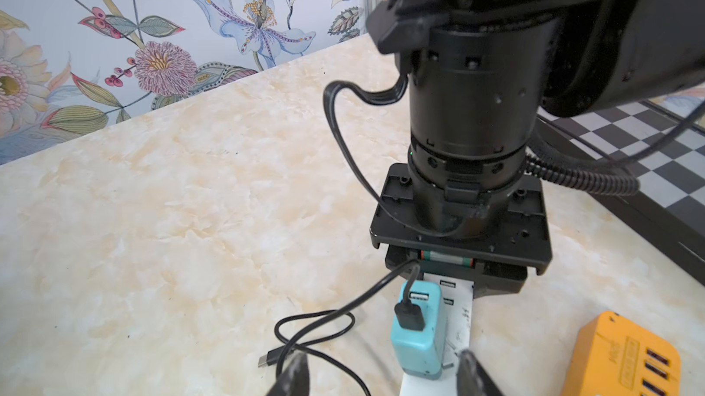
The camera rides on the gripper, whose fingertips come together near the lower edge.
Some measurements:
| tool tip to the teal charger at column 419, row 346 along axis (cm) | 5.2 |
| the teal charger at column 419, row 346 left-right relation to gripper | right |
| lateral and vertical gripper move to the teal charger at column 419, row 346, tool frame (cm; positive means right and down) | 2.0, 5.1 |
